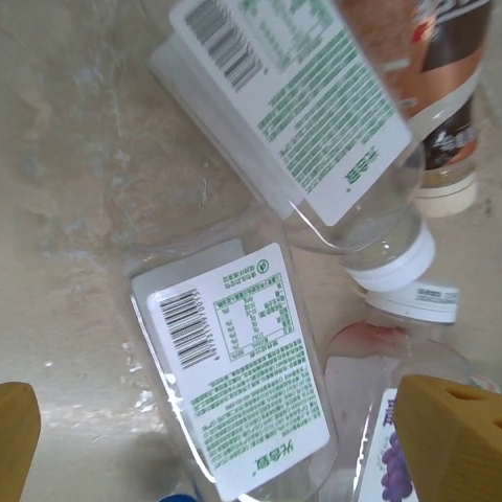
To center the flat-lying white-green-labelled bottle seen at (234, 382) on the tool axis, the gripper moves 0.01m right and 0.04m down.
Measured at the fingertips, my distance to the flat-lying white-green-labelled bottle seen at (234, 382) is 0.06m.
